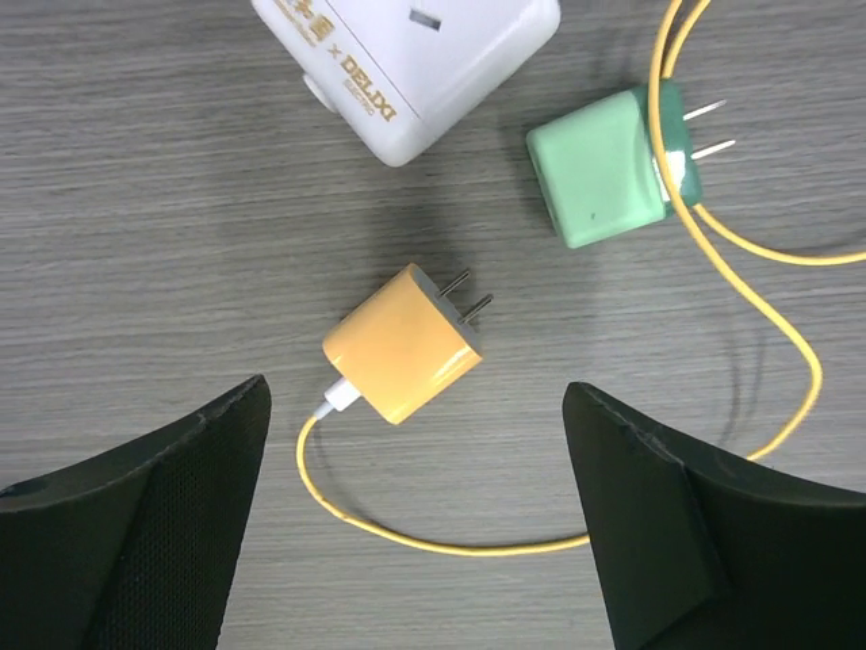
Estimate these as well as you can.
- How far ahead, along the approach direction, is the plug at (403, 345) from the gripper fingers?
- The plug at (403, 345): 3.2 cm.
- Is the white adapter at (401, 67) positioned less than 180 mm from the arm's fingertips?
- Yes.
